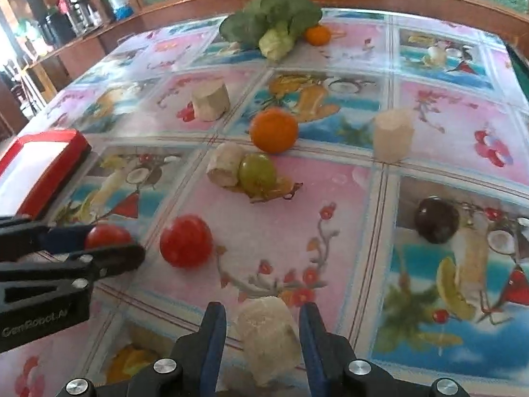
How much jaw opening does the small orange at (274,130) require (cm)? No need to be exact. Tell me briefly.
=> 4 centimeters, roughly.
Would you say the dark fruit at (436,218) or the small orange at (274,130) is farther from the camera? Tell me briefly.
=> Farther: the small orange
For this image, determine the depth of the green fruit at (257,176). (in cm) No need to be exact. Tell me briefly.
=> Its depth is about 19 centimeters.
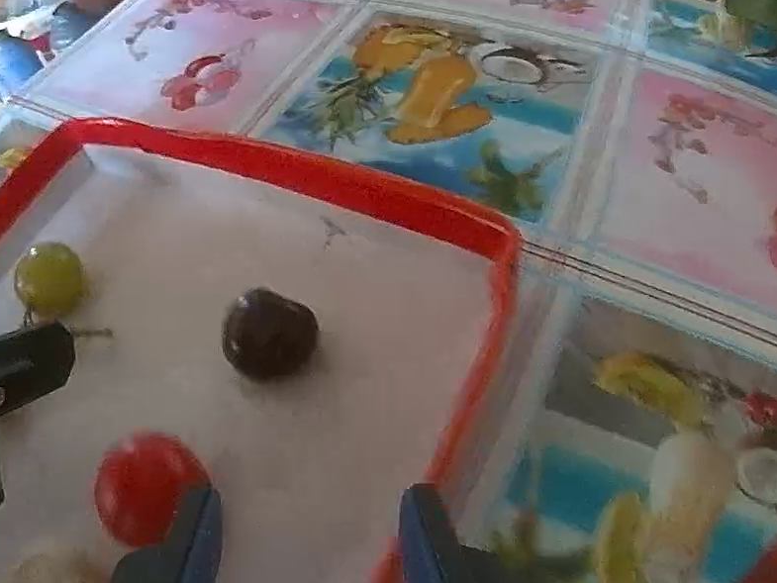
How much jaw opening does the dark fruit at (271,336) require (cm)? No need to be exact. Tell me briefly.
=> 3 centimeters, roughly.
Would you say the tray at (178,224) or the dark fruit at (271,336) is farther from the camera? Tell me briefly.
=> Farther: the tray
